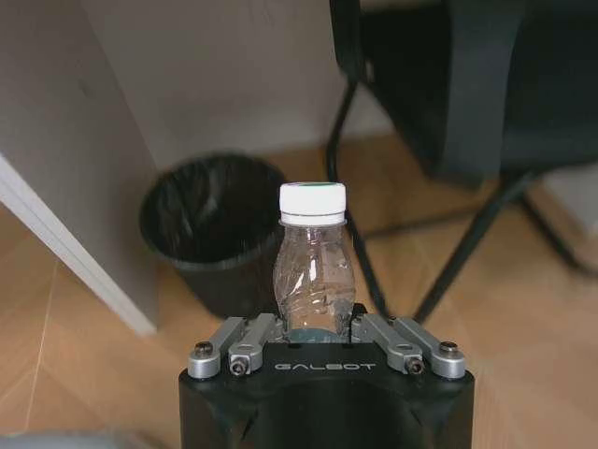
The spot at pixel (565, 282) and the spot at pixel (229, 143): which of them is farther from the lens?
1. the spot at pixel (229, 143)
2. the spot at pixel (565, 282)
1.
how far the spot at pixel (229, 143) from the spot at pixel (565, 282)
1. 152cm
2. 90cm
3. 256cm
2.
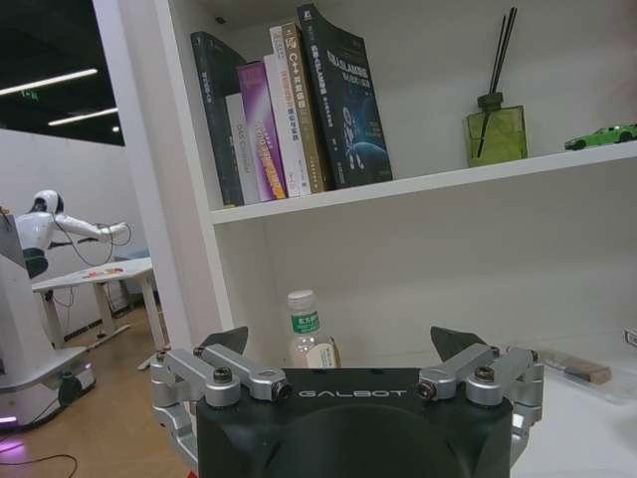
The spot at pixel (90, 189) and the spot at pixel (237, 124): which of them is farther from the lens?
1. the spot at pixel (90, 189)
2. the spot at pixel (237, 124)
1.
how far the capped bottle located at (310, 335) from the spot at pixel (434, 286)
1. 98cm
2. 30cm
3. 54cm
2.
